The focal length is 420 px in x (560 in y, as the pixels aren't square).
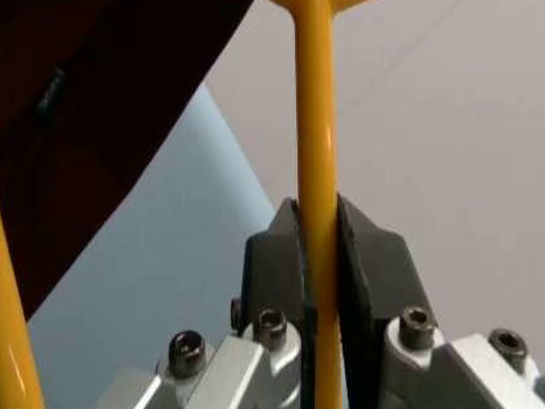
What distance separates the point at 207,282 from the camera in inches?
19.80

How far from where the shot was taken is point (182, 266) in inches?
20.11

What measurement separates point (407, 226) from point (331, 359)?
0.525 m

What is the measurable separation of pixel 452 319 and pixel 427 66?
0.942 feet

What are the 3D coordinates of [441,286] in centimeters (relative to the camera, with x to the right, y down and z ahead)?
(24.3, 8.8, 59.1)

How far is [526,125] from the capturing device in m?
0.601

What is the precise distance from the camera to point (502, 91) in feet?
2.012

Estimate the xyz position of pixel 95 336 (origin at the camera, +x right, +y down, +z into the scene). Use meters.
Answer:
(-0.211, 0.118, 0.493)

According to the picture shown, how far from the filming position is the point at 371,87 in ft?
2.134

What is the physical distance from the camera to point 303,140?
129 millimetres

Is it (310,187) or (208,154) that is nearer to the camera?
(310,187)

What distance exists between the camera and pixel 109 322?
49.7 cm

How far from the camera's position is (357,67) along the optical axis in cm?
65.8

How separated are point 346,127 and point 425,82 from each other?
0.128 meters

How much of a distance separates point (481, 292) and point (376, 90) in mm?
271

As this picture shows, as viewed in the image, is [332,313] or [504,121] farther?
[504,121]
